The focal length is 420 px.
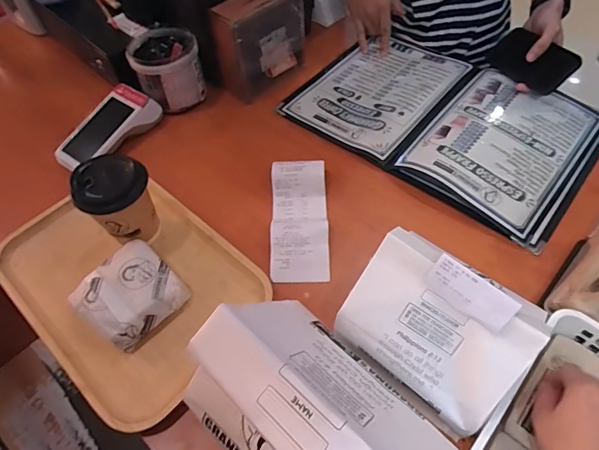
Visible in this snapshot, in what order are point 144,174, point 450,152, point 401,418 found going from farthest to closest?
point 450,152
point 144,174
point 401,418

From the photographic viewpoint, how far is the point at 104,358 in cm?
48.7

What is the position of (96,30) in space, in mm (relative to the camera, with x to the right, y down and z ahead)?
(-401, -385, 827)

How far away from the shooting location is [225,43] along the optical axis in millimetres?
672

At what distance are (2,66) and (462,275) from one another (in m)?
1.009

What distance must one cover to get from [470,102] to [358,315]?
44.9 centimetres

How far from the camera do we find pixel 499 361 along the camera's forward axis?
1.224ft

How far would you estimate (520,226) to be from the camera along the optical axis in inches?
22.27

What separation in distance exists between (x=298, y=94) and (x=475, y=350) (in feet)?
1.745

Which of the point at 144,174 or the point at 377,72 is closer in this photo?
the point at 144,174

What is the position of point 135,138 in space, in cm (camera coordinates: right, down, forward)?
(-27.6, -14.6, 70.2)

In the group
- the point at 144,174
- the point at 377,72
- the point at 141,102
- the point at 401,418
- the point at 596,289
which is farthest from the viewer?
the point at 377,72

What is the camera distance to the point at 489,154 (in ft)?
2.042

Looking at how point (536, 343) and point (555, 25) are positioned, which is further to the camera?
point (555, 25)

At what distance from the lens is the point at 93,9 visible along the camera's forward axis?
825mm

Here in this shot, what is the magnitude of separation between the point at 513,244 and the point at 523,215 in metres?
0.047

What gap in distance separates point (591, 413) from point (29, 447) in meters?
1.416

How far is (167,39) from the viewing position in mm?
678

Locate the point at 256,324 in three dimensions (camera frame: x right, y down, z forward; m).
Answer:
(-0.037, 0.084, 0.356)

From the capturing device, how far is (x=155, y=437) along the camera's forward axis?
460 mm

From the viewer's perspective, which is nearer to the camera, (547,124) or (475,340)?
(475,340)

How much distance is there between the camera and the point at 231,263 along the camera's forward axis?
54.0cm

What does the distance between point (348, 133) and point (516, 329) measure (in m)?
0.414
